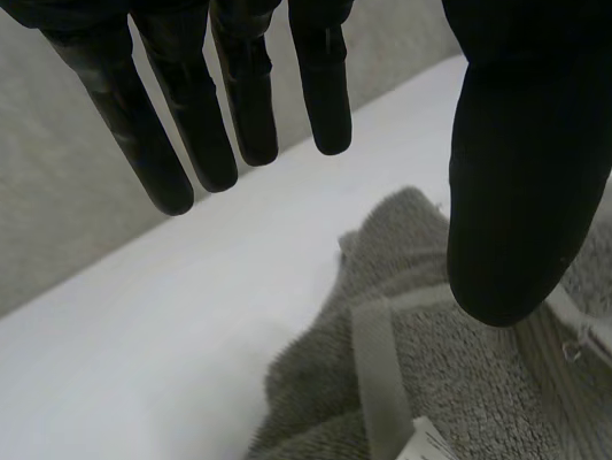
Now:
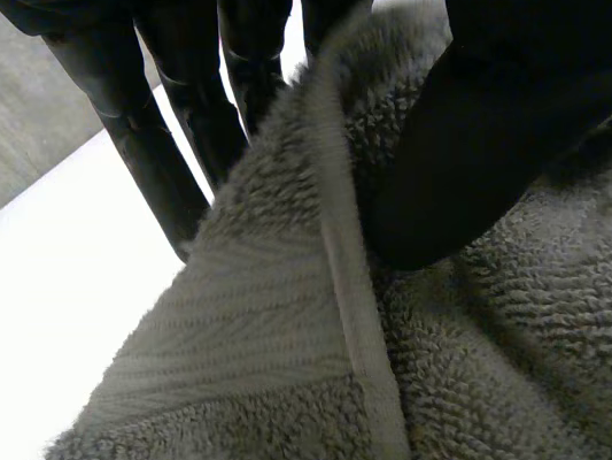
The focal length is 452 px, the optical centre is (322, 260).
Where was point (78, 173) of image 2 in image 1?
[204, 219]
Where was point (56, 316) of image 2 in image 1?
[184, 325]
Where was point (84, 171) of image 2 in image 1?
[209, 219]
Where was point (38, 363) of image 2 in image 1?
[170, 354]
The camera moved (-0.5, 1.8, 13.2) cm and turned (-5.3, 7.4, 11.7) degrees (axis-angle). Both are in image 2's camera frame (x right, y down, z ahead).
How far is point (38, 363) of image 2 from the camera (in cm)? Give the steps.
Same point in image 1: (170, 354)
Lens distortion: small
Without the rotation = (170, 354) rotated by (5.3, -7.4, -11.7) degrees = (125, 351)
Parallax in x = 125 - 38 = 87 px
Pixels from centre = 125 - 322 = -197 px
Depth = (focal length * move right - pixels from centre * move ahead) / parallax = (452 * (-0.5) - (-197) * 13.2) / 87 = (-226 - (-2600.4)) / 87 = 2374.4 / 87 = 27.3 cm
